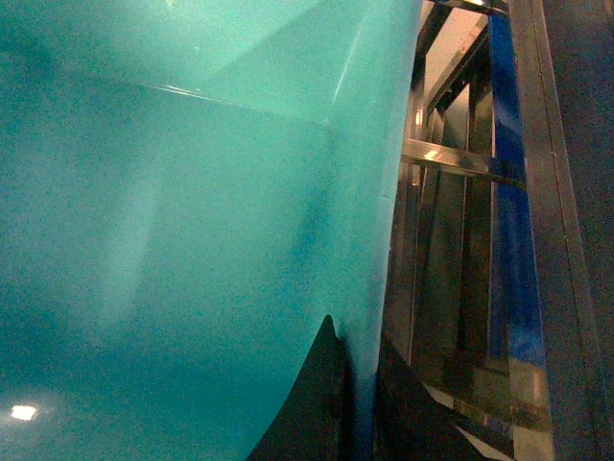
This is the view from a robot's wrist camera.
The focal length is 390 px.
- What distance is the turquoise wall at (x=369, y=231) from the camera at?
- 85 mm
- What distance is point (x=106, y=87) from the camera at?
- 203 mm
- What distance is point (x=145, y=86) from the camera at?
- 203 mm
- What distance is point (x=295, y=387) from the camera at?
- 74 mm
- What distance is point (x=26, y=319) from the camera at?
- 172 mm
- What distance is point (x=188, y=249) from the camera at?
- 184 mm
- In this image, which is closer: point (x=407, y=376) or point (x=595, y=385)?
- point (x=407, y=376)
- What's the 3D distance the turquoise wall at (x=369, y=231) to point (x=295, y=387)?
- 36 mm
